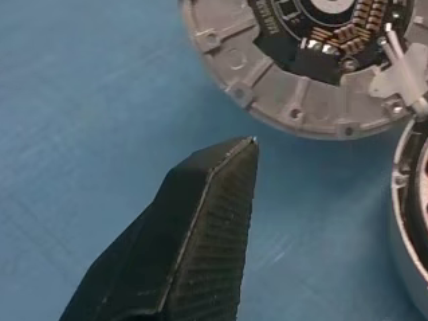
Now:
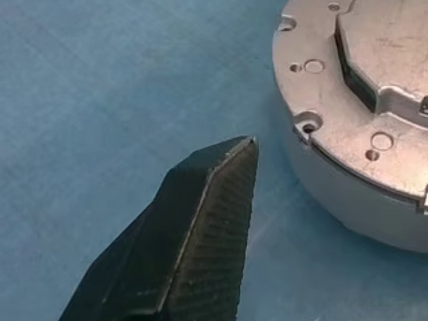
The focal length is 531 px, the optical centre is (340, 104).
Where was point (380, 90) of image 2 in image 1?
moved
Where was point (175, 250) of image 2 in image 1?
on the gripper
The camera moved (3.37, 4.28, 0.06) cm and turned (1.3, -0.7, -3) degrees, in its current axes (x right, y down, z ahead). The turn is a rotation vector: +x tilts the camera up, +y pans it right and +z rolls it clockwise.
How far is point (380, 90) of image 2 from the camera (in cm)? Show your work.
In image 1: it moved, so can't triangulate
Depth by eye ~ 12.7 cm
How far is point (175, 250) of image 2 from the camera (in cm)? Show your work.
In image 1: it moves with the camera, so can't triangulate
Depth by eye ~ 6.7 cm
